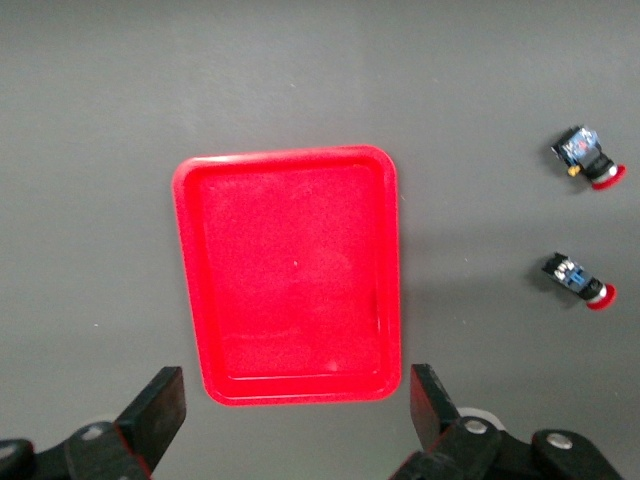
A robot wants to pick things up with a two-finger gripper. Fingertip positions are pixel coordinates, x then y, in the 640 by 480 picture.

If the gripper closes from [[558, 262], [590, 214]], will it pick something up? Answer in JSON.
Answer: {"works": false, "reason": "finger_hits_object"}

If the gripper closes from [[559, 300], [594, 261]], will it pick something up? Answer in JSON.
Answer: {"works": true}

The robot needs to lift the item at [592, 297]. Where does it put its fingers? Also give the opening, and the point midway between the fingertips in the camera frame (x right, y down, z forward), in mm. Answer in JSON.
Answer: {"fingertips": [[559, 294], [585, 262]], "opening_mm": 50, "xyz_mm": [316, 44, 488]}

